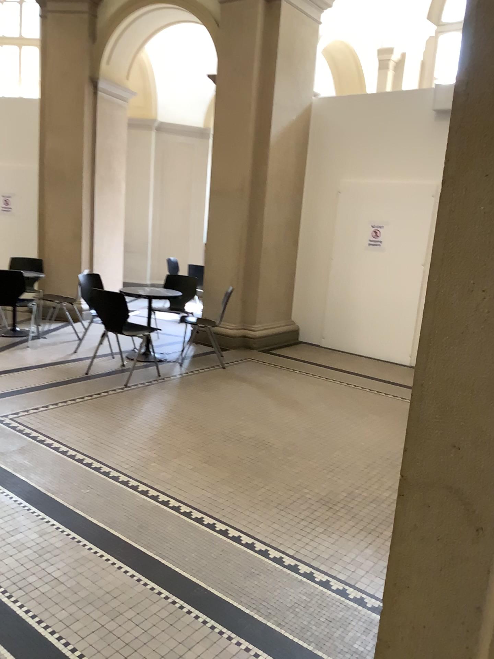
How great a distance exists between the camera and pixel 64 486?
2961 mm

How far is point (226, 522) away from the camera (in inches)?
107

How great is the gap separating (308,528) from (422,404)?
1.98 meters

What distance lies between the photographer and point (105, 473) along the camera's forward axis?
124 inches

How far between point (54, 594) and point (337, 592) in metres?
1.13

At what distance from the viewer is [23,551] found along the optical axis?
93.8 inches

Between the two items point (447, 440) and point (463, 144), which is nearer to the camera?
point (463, 144)

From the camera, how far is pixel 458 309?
913mm

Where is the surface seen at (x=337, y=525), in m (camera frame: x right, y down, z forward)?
(0.45, 1.00, 2.79)

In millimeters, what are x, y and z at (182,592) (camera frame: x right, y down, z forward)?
(-262, 1060, 2197)

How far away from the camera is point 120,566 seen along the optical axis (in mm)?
2328

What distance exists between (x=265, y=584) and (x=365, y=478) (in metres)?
1.26

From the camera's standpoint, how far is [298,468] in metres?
3.42

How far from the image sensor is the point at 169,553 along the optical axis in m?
2.44

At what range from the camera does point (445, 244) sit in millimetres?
927

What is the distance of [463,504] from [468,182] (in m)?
0.54

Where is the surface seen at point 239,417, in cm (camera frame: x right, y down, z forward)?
(-7, 70, 426)

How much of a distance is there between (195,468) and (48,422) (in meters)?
1.22

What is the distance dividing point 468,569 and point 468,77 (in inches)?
32.2
